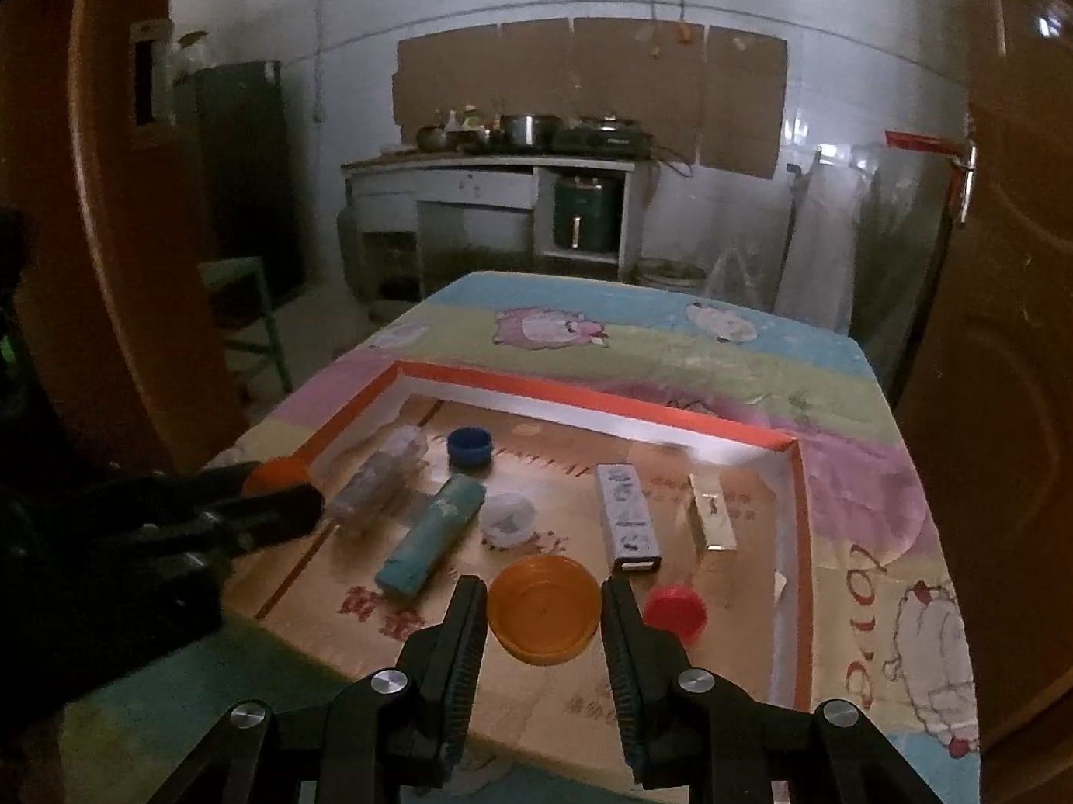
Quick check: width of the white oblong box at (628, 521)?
Approx. 2.6 cm.
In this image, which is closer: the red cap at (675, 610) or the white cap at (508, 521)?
The red cap.
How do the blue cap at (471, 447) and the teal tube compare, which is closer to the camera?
The teal tube.
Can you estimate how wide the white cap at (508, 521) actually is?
Approx. 3.0 cm.
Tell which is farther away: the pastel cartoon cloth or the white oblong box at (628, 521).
The pastel cartoon cloth.
